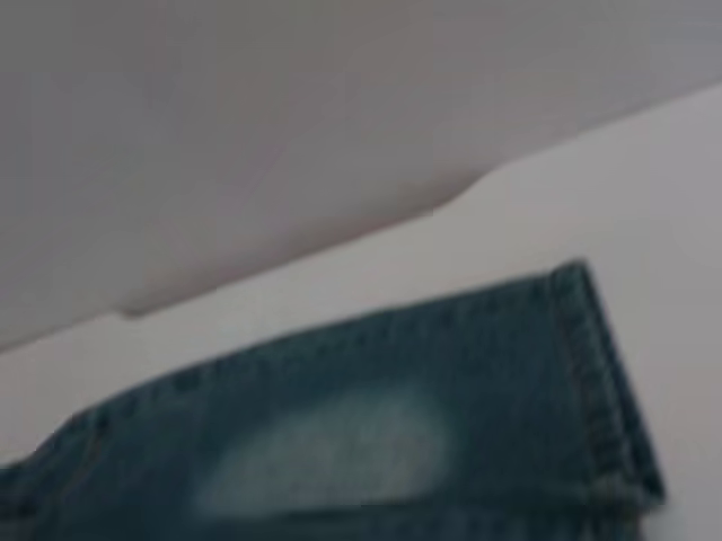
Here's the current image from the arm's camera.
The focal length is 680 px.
I want to know how far the spot at pixel (544,201) is from the camera. (in centimeters) Digits only.
44.6
Tell me if the spot at pixel (32,230) is farther away than the spot at pixel (490,72).
yes
How far away from the viewer does the spot at pixel (323,98) sit, in centimeters? Digits only.
43.6
Please estimate how far the spot at pixel (544,201) lies from the spot at pixel (323,98). (in centimeters) Digits only.
15.7
What is the distance between the camera and the spot at pixel (70,301), in centimeters? Digits only.
60.7
